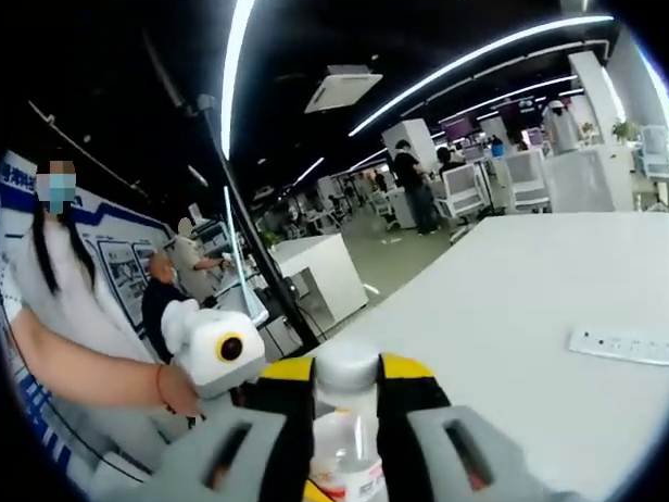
### please estimate depth for the spot at (472, 95)
In millimeters, please.
3834 mm

### What's the spatial distance between the spot at (506, 364) and the cap seen at (345, 365), in millimeters?
289 mm

### Between the spot at (515, 250) and the spot at (190, 331), how far is it, in millimeters?
689 mm

### camera to the cap seen at (345, 365) distance pls
In millimeters, please.
100 mm

### Range to the spot at (441, 278), in millimeters?
548 mm

